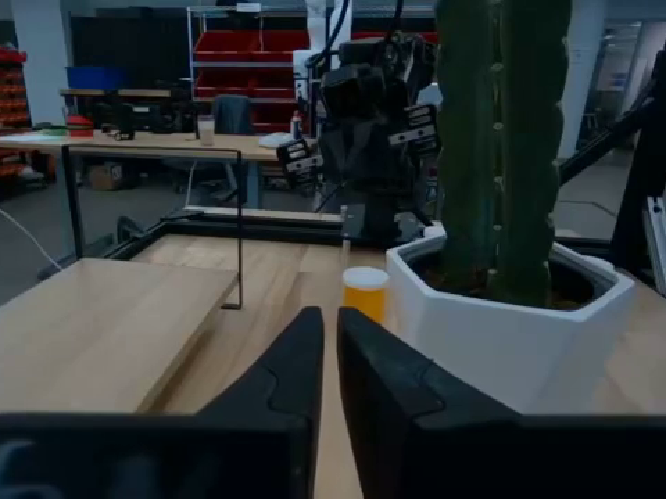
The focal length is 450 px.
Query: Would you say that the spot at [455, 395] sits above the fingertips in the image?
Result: No.
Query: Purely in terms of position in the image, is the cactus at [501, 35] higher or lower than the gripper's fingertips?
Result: Higher.
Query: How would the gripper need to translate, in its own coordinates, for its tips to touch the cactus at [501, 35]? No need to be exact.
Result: 9 centimeters right, 8 centimeters up and 15 centimeters forward.
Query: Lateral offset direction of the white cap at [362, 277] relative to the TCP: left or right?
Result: Right.
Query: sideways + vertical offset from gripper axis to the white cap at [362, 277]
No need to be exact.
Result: 5 centimeters right and 12 centimeters down.
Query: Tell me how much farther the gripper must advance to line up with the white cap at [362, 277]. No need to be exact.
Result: 31 centimeters.
